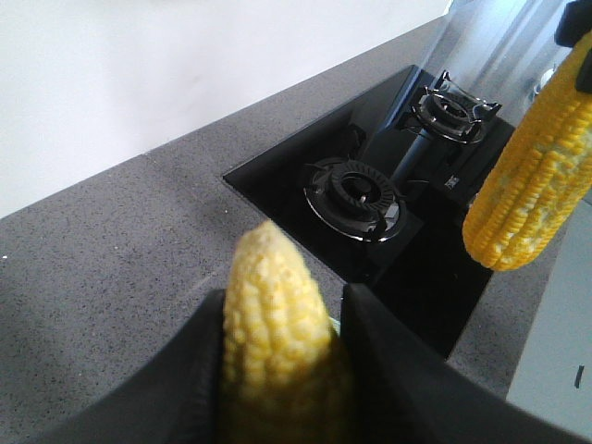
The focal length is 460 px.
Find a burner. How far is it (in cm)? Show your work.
Position in the image: (348, 193)
Endpoints: (304, 192), (404, 207)
Size in the image = sqrt((404 - 304)^2 + (207 - 192)^2) = 101 px
Physical size ≈ 17.2 cm
Distance from the camera = focal length * physical size / size in the image = 460 * 17.2 / 101 = 78.3 cm
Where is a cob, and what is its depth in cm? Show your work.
Position in the image: (287, 392)
Endpoints: (224, 332), (335, 332)
Size in the image = 335 - 224 = 111 px
Physical size ≈ 2.3 cm
Distance from the camera = focal length * physical size / size in the image = 460 * 2.3 / 111 = 9.5 cm
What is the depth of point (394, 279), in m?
0.657
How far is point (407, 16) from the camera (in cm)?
124.0
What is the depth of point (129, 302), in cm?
52.0
